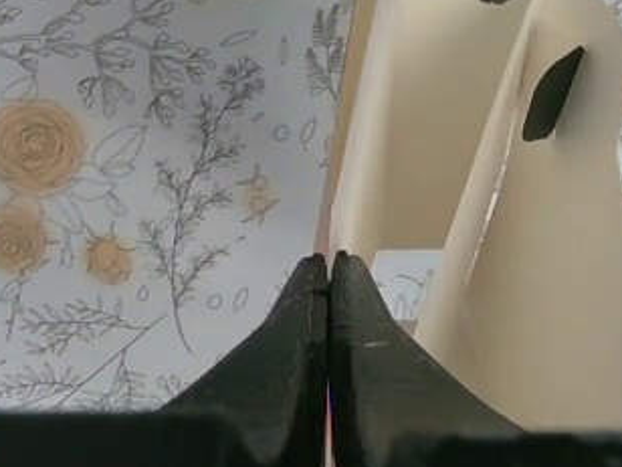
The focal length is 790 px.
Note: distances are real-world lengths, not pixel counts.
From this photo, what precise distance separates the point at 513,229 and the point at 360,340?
0.357 feet

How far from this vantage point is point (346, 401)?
0.087m

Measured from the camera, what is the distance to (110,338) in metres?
0.348

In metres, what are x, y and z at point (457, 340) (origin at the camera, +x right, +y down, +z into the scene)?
(0.039, 0.028, 0.209)

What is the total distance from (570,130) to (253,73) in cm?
15.5

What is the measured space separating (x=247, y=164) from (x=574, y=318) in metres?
0.177

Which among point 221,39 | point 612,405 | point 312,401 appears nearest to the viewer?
point 312,401

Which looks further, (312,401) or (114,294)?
(114,294)

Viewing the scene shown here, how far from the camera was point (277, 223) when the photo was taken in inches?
13.23

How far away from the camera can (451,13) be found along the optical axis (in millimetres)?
188

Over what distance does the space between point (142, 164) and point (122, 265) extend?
45 mm

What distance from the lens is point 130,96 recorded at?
1.029ft

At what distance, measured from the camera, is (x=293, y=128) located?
0.323 meters

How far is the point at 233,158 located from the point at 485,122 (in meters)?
0.150

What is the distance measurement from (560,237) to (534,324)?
0.87 inches

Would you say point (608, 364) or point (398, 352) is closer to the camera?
point (398, 352)

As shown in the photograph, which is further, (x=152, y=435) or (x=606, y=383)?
(x=606, y=383)

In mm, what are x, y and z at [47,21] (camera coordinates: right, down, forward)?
(-101, -82, 302)

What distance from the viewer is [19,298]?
0.339 meters

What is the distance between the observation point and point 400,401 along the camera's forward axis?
0.084 m

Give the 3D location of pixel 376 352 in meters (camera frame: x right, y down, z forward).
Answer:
(0.008, 0.015, 0.099)

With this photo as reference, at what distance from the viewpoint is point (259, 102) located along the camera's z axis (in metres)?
0.318

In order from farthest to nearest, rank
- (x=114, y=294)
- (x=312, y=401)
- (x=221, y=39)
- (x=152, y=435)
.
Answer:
(x=114, y=294)
(x=221, y=39)
(x=312, y=401)
(x=152, y=435)
